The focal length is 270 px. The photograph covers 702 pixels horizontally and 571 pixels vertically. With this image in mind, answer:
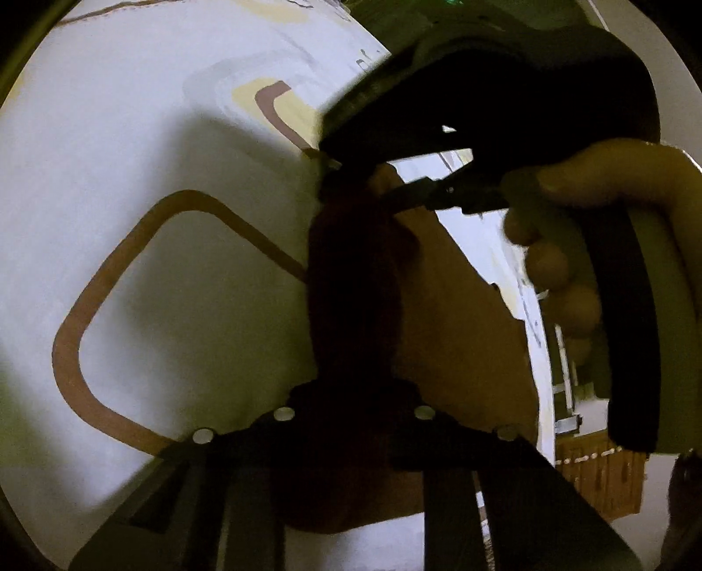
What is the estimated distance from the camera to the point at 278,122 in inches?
6.11

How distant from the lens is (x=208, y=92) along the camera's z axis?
0.116 meters

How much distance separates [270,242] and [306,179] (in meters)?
0.059

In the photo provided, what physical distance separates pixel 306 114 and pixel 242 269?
16.1 cm

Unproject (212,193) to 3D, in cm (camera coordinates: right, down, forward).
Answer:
(-6.4, -4.5, 10.3)

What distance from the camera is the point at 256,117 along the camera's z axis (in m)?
0.141

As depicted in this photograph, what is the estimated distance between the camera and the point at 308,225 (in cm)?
14.3

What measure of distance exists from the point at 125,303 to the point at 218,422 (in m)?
0.052

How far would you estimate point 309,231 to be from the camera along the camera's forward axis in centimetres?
13.7

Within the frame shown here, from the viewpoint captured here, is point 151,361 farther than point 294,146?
No

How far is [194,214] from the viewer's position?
0.094 m

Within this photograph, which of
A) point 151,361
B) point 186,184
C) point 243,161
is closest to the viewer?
point 151,361

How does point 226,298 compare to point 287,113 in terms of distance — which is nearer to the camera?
point 226,298

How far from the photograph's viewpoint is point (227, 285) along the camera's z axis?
0.098 metres

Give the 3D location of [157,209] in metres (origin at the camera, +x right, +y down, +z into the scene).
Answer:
(-0.078, -0.033, 0.082)

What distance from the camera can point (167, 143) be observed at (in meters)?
0.090

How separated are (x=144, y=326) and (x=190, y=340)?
0.018 m
